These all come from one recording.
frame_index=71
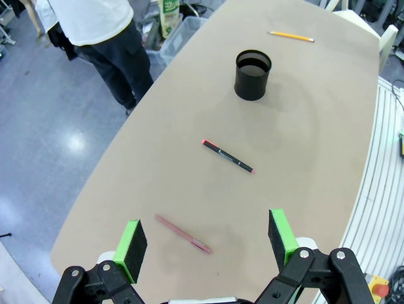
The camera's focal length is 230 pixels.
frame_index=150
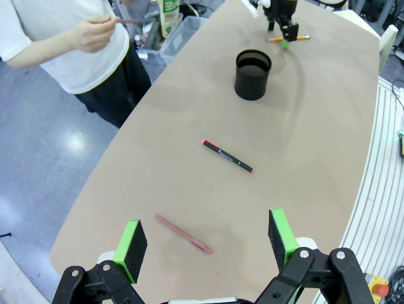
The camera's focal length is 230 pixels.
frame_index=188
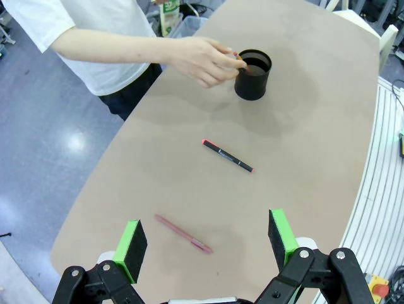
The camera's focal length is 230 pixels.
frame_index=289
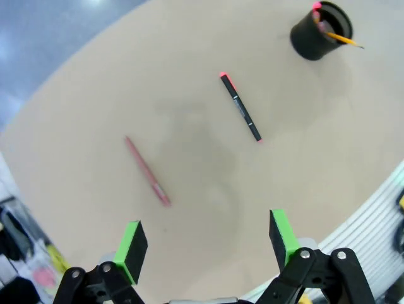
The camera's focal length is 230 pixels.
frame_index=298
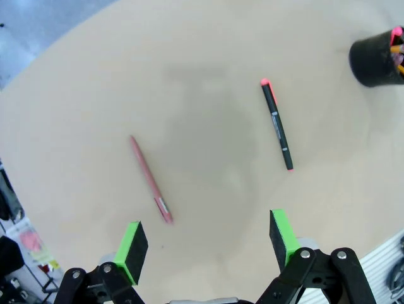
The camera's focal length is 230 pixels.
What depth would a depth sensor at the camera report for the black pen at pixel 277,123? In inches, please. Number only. 11.9
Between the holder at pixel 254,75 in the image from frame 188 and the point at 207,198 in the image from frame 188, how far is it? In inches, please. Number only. 11.3
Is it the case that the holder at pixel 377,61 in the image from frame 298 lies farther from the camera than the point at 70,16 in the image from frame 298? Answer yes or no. No.
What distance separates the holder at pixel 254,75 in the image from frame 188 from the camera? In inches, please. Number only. 18.7
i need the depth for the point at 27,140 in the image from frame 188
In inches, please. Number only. 69.7
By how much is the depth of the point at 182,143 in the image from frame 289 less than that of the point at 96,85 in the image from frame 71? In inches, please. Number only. 57.9
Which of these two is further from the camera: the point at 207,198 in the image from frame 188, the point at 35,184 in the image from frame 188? point at 35,184 in the image from frame 188
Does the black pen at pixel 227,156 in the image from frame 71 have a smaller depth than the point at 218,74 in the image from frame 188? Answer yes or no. No.
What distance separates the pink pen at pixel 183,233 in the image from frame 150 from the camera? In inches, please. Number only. 18.3
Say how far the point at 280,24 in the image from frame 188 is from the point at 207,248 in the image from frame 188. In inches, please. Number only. 27.9
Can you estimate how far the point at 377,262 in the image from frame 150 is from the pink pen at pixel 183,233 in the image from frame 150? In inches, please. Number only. 23.7
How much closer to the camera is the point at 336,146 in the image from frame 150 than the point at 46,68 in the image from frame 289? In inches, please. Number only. 30.5
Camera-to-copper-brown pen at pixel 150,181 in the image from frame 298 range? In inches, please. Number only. 12.7
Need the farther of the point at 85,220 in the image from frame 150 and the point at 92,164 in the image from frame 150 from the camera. point at 92,164 in the image from frame 150
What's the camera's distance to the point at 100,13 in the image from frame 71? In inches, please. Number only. 28.2
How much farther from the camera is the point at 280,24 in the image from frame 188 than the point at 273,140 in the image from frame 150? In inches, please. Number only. 5.2
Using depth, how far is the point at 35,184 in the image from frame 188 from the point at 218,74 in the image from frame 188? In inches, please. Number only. 76.0
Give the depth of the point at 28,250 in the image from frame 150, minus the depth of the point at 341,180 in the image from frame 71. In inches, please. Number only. 37.0
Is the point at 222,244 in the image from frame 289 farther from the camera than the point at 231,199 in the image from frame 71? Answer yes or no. No.
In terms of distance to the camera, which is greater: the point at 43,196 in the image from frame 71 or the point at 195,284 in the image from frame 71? point at 43,196 in the image from frame 71
